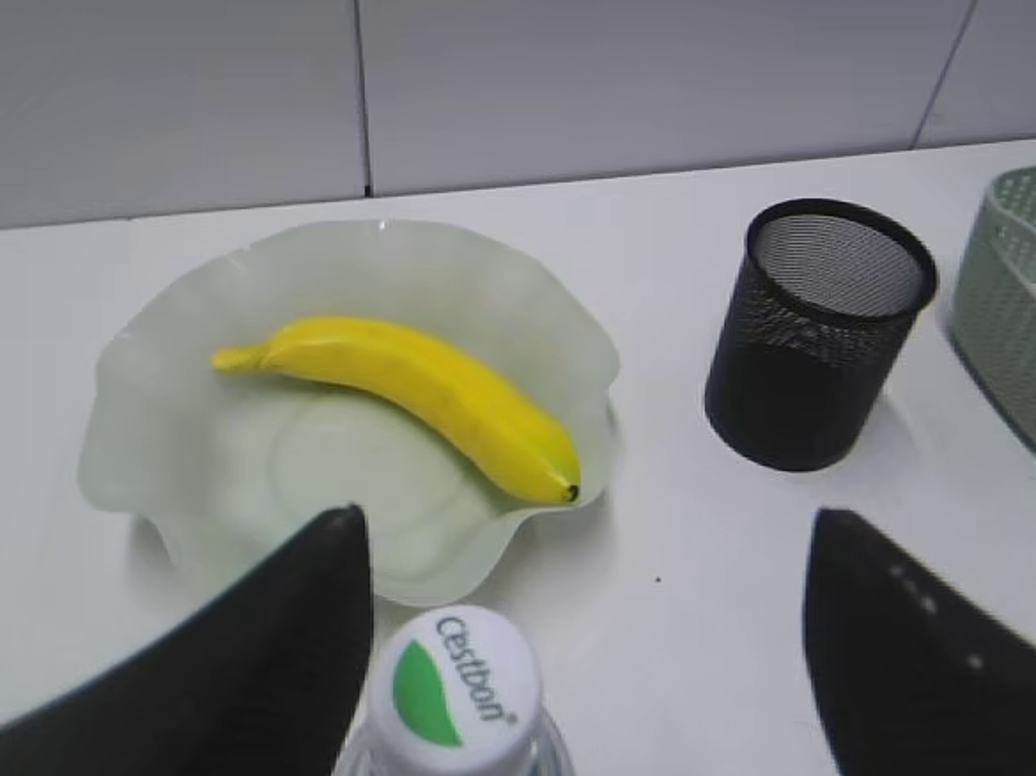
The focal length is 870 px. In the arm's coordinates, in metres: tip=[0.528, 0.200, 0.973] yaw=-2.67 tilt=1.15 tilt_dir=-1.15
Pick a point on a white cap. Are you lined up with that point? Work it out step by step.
White cap: pixel (456, 695)
Going straight down, the gripper lands at: (555, 716)
Gap right in the image ≈ -0.017 m
Gap up in the image ≈ 0.003 m
Image right, in the arm's axes = (cos(yaw), sin(yaw)) = (cos(-2.67), sin(-2.67)) = (-0.891, -0.454)
Image up, in the arm's axes = (-sin(yaw), cos(yaw)) = (0.454, -0.891)
Move = gap right × image right + gap up × image up = -0.017 × (-0.891, -0.454) + 0.003 × (0.454, -0.891) = (0.017, 0.005) m
Goal = tip + move = (0.528, 0.200) + (0.017, 0.005) = (0.545, 0.205) m
Distance to move = √(0.017² + 0.005²) = 0.018 m
Lined up (within 0.02 m)? 0.018 < 0.02, so yes
